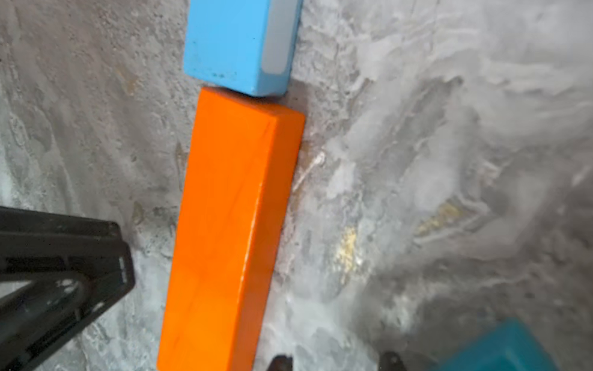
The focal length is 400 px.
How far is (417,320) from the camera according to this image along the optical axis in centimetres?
10.1

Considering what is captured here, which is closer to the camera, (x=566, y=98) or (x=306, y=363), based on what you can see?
(x=566, y=98)

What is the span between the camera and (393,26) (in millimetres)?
93

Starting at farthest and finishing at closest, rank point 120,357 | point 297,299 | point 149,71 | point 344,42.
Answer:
point 120,357, point 149,71, point 297,299, point 344,42

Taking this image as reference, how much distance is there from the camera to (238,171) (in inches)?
4.28

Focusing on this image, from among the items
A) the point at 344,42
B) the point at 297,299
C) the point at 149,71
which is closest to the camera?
the point at 344,42

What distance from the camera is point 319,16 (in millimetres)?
104

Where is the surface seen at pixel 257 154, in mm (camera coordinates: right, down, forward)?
(-10, -8, 104)

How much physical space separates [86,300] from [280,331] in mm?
61

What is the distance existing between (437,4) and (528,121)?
0.104 feet

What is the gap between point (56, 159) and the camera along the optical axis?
0.192 meters

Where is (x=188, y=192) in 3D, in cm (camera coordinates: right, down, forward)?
(-3.0, 0.1, 12.1)

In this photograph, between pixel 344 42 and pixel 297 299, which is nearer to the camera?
pixel 344 42

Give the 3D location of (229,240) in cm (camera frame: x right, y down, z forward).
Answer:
(-1.8, 1.3, 11.4)

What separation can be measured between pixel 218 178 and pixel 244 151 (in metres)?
0.012

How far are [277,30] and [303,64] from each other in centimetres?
1.2

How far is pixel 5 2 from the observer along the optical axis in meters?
0.202

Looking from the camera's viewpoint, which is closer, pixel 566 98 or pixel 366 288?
pixel 566 98

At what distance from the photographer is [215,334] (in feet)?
0.400

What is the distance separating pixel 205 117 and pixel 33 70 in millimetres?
129

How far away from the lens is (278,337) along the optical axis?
12.9 centimetres

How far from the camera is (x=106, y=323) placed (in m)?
0.186
